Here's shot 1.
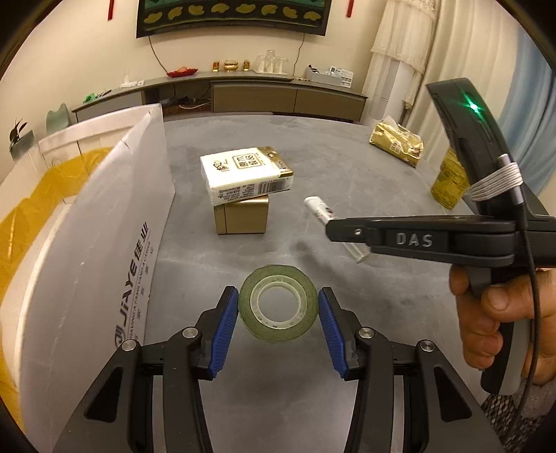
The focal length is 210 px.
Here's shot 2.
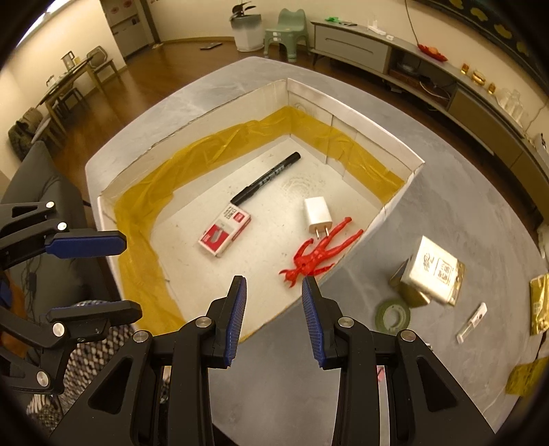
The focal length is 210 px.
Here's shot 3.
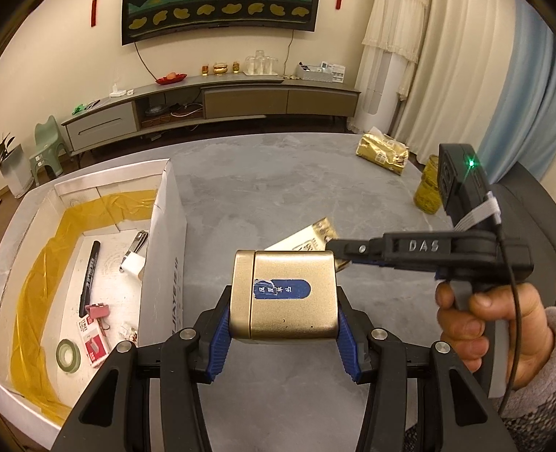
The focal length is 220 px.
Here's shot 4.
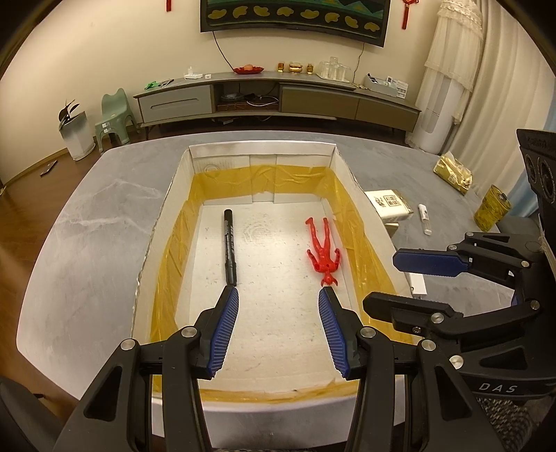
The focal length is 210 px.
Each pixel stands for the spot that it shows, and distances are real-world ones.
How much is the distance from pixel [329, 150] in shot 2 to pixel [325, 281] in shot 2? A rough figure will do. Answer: 7 inches
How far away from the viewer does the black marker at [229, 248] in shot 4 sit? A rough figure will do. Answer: 12 inches
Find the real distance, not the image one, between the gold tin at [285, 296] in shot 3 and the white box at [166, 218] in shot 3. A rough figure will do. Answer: 7 inches
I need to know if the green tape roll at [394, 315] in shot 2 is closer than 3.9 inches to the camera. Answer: No
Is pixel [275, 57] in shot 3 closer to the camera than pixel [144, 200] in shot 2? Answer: No
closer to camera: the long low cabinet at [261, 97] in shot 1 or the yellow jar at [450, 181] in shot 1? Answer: The yellow jar
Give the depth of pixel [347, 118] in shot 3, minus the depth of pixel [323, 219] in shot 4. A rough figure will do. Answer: 54 inches
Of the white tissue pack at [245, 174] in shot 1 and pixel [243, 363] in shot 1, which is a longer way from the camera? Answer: The white tissue pack at [245, 174] in shot 1
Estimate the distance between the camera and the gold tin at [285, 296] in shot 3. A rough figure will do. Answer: 4 inches
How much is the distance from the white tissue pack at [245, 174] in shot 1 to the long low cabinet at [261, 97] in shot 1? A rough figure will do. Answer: 54 inches
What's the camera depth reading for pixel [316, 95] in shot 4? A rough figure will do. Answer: 49 inches
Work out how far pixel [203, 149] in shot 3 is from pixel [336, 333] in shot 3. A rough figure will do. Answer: 21 inches
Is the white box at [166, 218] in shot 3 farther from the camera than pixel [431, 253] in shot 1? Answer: Yes
